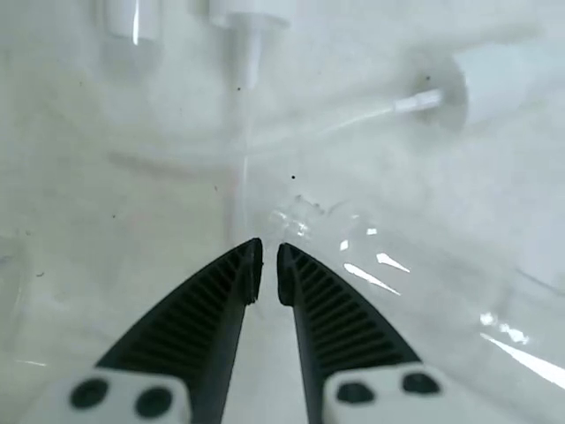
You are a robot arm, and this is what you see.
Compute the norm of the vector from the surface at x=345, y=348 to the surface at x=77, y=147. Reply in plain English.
Looks like 10.8 cm.
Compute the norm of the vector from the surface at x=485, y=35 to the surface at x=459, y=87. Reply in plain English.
Looks like 1.7 cm.
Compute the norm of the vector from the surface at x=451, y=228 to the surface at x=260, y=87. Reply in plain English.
Looks like 8.5 cm.
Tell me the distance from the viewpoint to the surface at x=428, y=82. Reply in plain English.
Approximately 13.1 cm.
